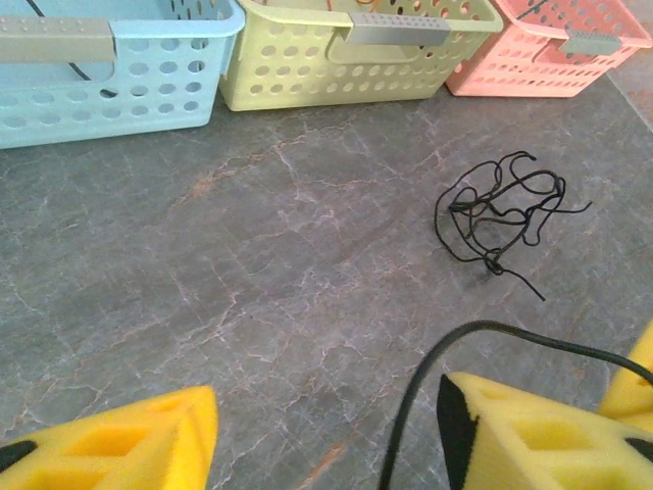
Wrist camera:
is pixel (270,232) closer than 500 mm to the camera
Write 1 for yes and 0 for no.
1
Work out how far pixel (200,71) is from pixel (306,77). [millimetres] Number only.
77
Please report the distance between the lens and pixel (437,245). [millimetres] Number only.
289
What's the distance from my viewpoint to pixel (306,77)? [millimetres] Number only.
266
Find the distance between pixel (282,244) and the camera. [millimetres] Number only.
246
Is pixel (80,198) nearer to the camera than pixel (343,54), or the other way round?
pixel (80,198)
